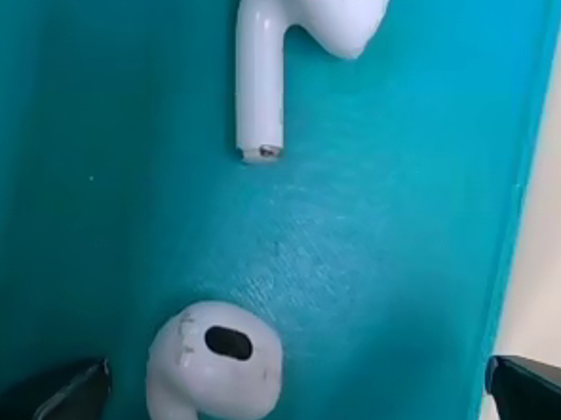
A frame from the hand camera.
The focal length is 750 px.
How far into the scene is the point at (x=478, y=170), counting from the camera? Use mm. 120 mm
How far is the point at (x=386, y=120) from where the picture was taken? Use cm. 11.6 cm
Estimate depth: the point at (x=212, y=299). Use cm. 10.8 cm
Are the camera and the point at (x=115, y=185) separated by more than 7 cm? Yep
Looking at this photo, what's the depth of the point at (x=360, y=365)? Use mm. 113 mm
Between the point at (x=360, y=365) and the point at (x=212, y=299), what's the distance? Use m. 0.025 m
